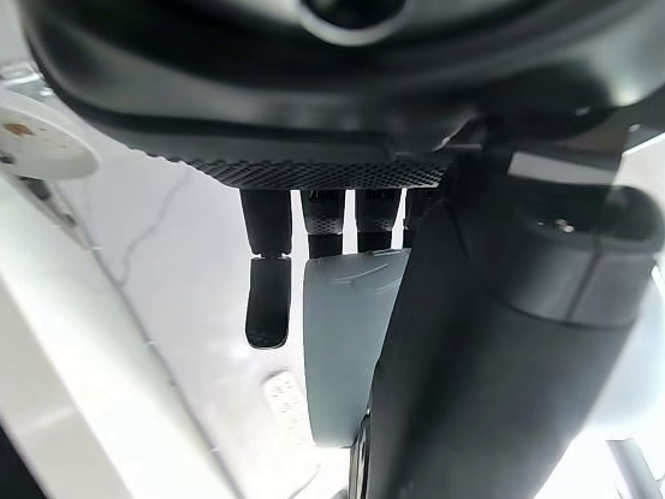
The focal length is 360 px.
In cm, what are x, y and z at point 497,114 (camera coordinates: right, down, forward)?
(2.3, -1.9, 5.1)

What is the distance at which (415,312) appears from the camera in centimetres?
6.7

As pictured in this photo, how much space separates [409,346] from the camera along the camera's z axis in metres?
0.068

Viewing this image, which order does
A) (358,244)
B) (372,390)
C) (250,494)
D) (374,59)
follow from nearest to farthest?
(374,59) < (372,390) < (358,244) < (250,494)

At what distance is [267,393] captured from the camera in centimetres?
72.1

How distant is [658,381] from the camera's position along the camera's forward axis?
10.2cm

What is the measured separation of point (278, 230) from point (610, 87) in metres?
0.124

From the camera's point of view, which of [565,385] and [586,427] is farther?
[586,427]

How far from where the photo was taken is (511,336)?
5.4cm

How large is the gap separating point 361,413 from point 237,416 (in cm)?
66.1

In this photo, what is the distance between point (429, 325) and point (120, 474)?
24.4 centimetres

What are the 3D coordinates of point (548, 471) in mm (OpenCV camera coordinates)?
(38, 39, 62)

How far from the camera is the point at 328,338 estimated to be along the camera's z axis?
0.370ft

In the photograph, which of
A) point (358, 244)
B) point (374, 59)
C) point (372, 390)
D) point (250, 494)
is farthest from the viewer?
point (250, 494)

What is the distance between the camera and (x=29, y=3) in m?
0.046

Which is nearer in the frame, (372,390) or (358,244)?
(372,390)

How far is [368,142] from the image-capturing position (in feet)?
0.187

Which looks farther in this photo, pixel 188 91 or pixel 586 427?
pixel 586 427

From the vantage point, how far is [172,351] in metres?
0.661

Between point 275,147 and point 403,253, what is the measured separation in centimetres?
8.3

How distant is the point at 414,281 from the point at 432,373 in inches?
0.65

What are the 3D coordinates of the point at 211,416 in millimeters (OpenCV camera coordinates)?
(-218, 302, 667)
